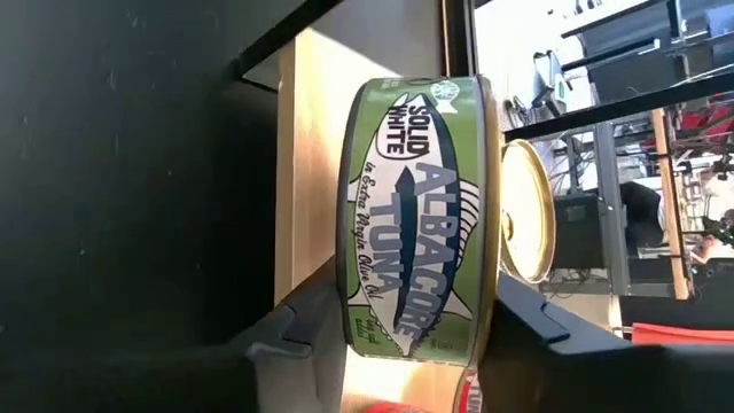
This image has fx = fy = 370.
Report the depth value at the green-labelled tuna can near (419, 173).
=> Estimated at 7.5 centimetres.
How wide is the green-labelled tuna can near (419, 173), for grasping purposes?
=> Looks like 3.2 centimetres.
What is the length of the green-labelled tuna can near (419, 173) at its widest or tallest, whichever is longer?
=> 6.4 centimetres.
